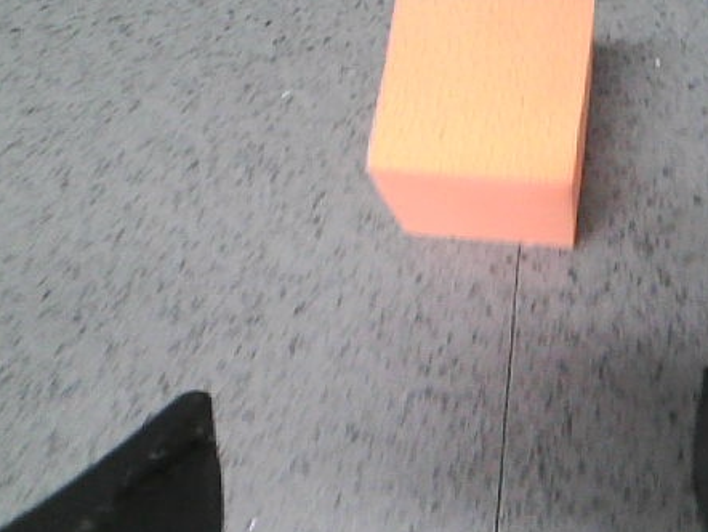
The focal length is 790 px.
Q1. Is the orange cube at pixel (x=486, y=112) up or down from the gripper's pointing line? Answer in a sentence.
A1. For pointing at the orange cube at pixel (x=486, y=112), the required vertical shift in the gripper's own frame is up.

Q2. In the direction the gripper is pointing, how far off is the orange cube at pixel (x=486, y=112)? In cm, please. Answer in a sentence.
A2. Measured along the approach axis, the fingertips are short of the orange cube at pixel (x=486, y=112) by 12.6 centimeters.

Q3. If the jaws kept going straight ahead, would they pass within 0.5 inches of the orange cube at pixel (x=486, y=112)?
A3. No.

